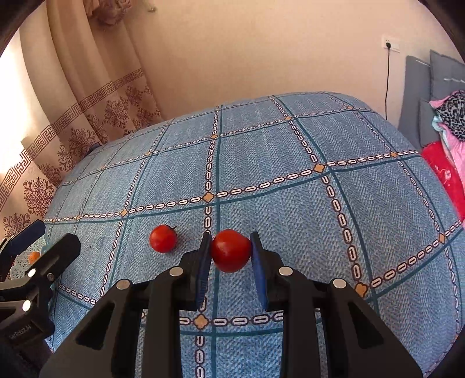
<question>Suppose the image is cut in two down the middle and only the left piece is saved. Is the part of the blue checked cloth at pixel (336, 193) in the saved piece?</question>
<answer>no</answer>
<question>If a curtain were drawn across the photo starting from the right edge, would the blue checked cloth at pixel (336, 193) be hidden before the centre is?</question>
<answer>yes</answer>
